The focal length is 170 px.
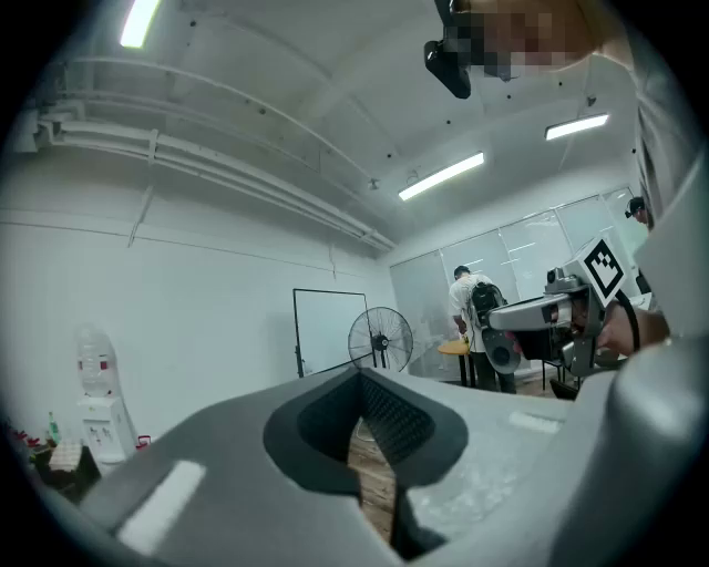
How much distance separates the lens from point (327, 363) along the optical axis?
5.391ft

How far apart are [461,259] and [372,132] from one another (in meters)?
2.352

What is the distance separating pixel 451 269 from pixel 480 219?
98.9 centimetres

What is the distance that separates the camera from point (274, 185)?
142.2 cm

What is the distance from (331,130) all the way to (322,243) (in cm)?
162.5

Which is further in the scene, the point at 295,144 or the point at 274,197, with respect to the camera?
the point at 295,144

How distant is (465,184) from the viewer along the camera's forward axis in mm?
2459

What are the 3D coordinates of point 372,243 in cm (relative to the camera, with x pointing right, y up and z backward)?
(28.3, 74.5, -291.1)

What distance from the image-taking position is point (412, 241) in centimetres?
305.2

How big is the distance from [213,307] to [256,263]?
0.643m

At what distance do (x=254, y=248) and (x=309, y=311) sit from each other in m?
0.944

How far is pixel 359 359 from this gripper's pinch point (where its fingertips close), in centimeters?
185.0

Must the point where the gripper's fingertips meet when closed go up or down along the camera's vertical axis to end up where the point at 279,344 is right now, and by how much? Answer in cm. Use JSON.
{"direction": "down", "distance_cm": 57.8}

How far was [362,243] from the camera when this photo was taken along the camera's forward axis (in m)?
3.394

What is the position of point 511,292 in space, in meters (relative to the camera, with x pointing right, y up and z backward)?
(2.286, -0.120, -1.954)

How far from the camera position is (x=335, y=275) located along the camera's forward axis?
8.266 ft

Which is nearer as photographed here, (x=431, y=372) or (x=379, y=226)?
(x=431, y=372)

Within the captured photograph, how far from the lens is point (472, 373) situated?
1894mm

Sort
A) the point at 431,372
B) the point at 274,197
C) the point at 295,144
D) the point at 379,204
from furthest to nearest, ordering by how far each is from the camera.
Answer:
the point at 379,204 → the point at 431,372 → the point at 295,144 → the point at 274,197

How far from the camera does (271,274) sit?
1.759 metres

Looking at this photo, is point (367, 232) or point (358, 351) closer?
point (358, 351)

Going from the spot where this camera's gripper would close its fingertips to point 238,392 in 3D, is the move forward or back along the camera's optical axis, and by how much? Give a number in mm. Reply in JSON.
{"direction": "forward", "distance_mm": 1047}

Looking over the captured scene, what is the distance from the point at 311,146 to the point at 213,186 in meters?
1.417

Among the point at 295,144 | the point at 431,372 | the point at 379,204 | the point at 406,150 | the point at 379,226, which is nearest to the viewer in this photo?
the point at 295,144

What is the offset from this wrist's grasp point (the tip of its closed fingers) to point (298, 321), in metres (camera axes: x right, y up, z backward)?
(-0.572, -0.304, -1.434)

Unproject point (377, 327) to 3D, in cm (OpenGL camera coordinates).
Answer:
(21.9, -46.0, -176.2)

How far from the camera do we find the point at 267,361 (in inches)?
57.30
